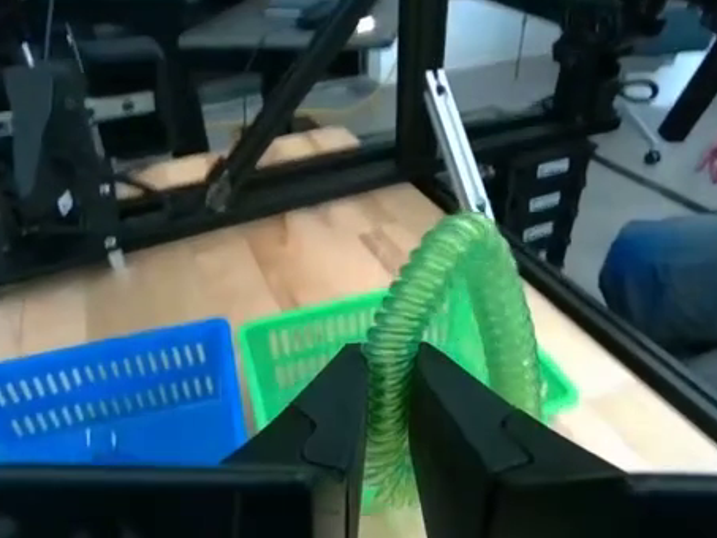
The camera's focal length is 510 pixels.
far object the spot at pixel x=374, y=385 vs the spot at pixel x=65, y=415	The spot at pixel x=65, y=415.
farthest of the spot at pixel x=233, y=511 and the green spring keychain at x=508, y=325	The green spring keychain at x=508, y=325.
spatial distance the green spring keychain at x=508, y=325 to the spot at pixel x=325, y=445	59 millimeters.
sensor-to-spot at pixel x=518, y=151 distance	583 millimeters.
